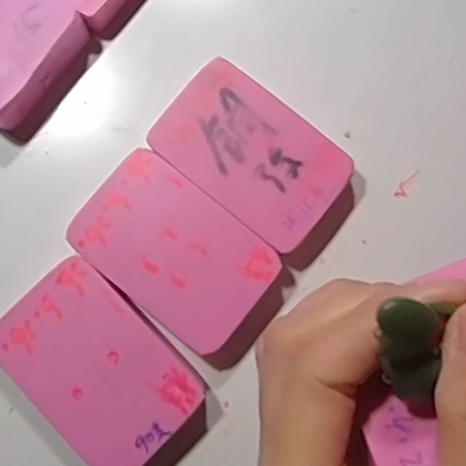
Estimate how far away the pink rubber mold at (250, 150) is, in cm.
24.2
